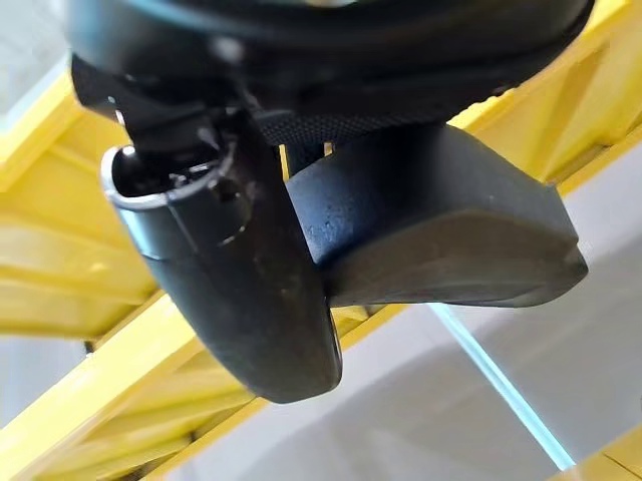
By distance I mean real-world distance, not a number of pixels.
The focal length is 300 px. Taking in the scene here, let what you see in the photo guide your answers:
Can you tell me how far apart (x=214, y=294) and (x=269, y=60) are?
0.050 meters

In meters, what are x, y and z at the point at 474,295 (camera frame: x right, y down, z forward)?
(0.061, 0.018, 0.120)

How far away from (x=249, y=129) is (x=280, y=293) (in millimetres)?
39

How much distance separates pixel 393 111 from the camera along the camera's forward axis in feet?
0.200

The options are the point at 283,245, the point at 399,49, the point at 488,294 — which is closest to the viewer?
the point at 399,49

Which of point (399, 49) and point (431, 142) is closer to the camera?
point (399, 49)

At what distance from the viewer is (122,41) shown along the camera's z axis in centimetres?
4.4

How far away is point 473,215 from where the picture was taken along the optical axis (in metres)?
0.090

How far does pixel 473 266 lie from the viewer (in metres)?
0.105

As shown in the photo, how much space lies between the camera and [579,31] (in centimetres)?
6.9

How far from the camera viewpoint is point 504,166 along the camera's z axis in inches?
4.08

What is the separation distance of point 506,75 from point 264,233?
0.184 ft

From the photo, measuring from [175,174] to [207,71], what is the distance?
0.82 inches

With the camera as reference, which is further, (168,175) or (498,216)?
(498,216)

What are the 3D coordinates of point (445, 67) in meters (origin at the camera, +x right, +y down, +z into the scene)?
(0.023, -0.033, 0.055)

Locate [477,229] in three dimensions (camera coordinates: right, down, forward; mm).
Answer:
(50, -7, 95)

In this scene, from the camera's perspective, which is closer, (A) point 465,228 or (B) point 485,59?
(B) point 485,59

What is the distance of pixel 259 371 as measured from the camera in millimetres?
93

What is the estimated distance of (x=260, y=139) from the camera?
0.063m

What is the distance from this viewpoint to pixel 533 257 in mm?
118

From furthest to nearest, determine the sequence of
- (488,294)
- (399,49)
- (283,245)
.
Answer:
(488,294) > (283,245) > (399,49)
